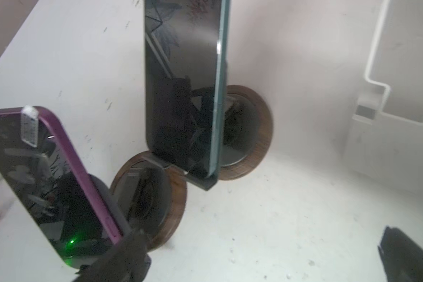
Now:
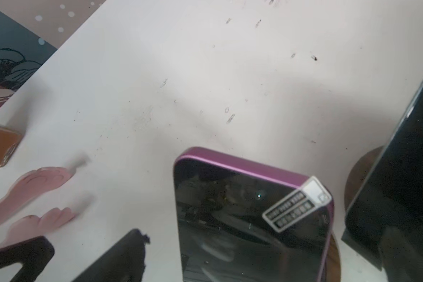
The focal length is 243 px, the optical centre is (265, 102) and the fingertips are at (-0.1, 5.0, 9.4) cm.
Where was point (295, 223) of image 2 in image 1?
[37, 137]
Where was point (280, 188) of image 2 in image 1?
[16, 116]
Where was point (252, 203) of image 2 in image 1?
[13, 134]
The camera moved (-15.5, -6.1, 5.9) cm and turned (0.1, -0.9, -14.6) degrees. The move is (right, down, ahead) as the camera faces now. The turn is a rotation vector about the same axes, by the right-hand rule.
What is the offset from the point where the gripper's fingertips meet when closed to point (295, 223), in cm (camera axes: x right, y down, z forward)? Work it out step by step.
Match in image 1: (37, 137)
Lens distortion: small
Corrected for the turn = (37, 137) rotated by (-0.1, 0.9, 14.6) degrees = (43, 80)
Parallax in x = 43 - 295 = -252 px
Pixels from centre = 43 - 265 = -222 px
Depth = (focal length * move right - pixels from centre * move ahead) / parallax = (243 * (-15.5) - (-222) * 5.9) / (-252) = (-3766.5 - (-1309.8)) / (-252) = -2456.7 / (-252) = 9.7 cm
Right of the camera ≈ 1.2 cm
Down from the camera ≈ 4.6 cm
From the fingertips = (right, down, depth) - fingertips = (1.2, 4.6, 9.7) - (-0.1, 5.0, 9.4) = (1.3, -0.4, 0.3) cm
Would the fingertips close on that exact spot? yes
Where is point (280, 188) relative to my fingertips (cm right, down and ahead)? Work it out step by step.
Match in image 1: (16, 116)
Lens distortion: small
Corrected for the turn = (16, 116) rotated by (-0.1, 0.9, 14.6) degrees = (28, 54)
Parallax in x = 28 - 280 = -252 px
Pixels from centre = 28 - 265 = -237 px
Depth = (focal length * move right - pixels from centre * move ahead) / parallax = (243 * (-15.5) - (-237) * 5.9) / (-252) = (-3766.5 - (-1398.3)) / (-252) = -2368.2 / (-252) = 9.4 cm
Right of the camera ≈ 0.6 cm
Down from the camera ≈ 3.1 cm
From the fingertips = (right, down, depth) - fingertips = (0.6, 3.1, 9.4) - (-0.1, 5.0, 9.4) = (0.7, -1.9, 0.0) cm
Would the fingertips close on that exact spot? maybe
